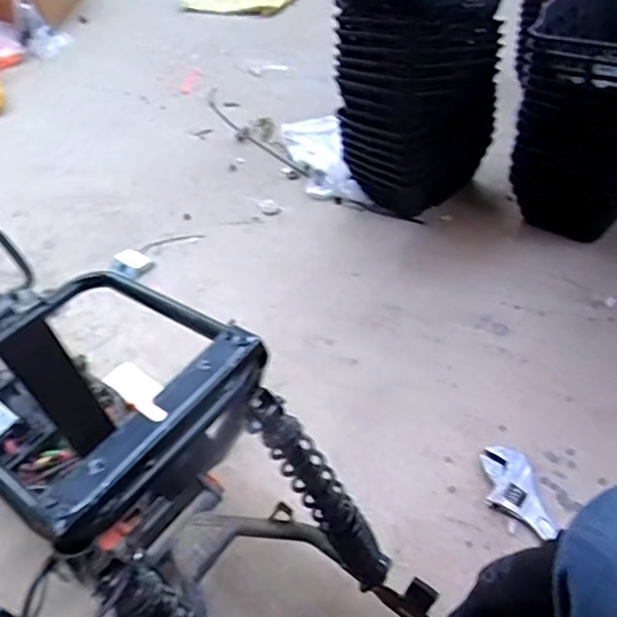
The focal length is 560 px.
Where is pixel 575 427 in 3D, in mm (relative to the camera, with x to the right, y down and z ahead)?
(444, 198, 916)

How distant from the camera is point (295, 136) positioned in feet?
5.743

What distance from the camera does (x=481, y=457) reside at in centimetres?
89.2

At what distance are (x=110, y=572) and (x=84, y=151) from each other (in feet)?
5.460

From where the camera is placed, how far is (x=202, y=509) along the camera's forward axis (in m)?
0.765

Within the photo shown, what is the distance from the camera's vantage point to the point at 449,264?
1253 mm

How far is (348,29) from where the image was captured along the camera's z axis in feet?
4.124

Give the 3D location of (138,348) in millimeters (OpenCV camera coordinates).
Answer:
(-349, 83, 1186)

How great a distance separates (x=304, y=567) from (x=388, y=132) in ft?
3.060

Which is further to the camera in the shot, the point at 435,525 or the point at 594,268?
the point at 594,268

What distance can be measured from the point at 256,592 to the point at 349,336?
498mm

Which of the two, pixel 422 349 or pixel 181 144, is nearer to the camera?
pixel 422 349

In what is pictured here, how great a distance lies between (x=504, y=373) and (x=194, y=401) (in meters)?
0.722

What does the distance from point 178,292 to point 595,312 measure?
0.895 m

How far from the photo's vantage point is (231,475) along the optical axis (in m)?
0.945

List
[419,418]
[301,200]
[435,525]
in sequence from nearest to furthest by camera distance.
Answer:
[435,525], [419,418], [301,200]

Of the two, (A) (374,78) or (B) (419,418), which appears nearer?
(B) (419,418)

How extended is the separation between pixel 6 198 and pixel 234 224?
2.311 feet

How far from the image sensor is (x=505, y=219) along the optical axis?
1.352 meters

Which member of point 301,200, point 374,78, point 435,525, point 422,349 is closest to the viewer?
point 435,525

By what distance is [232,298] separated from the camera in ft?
3.970

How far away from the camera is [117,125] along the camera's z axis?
2010mm

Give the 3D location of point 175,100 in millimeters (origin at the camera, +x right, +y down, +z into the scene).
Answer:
(-484, -758, 2094)
